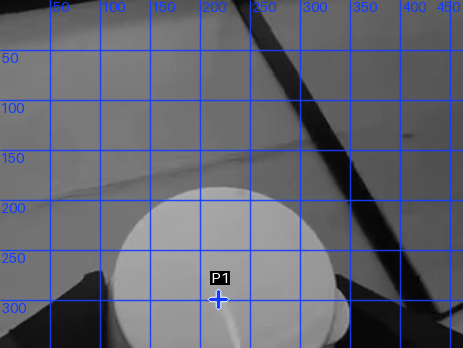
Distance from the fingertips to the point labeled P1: 32 millimetres.
